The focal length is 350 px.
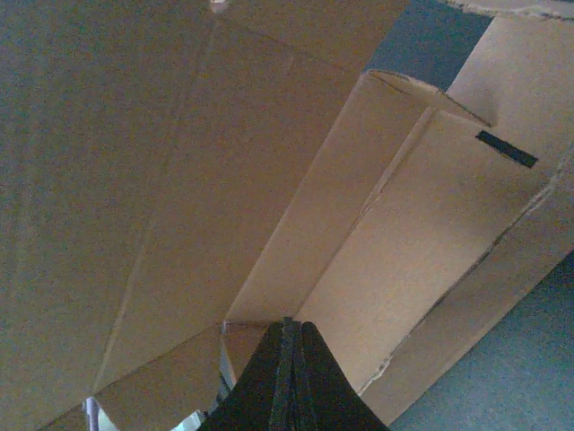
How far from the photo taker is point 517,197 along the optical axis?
0.141 meters

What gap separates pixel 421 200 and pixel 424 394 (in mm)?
92

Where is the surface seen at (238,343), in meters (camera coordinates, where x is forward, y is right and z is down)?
(0.226, -0.029, 0.082)

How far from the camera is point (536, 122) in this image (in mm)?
139

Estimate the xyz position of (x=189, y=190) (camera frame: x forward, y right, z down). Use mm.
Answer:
(126, -34, -9)

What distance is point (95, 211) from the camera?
103 mm

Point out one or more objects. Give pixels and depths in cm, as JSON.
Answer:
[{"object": "box", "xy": [395, 224], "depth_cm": 19.0}]

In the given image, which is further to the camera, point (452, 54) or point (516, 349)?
point (452, 54)

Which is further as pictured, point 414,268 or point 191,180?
point 414,268

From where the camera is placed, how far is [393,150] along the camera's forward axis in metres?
0.190

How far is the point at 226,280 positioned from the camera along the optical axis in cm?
19.3

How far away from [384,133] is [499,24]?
0.068 metres

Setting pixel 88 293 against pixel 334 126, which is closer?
pixel 88 293

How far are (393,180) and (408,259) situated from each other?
4.6 cm

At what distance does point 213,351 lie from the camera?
0.723 ft

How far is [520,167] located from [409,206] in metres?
0.054

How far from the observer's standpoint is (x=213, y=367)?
218 millimetres

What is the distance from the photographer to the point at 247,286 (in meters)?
0.215
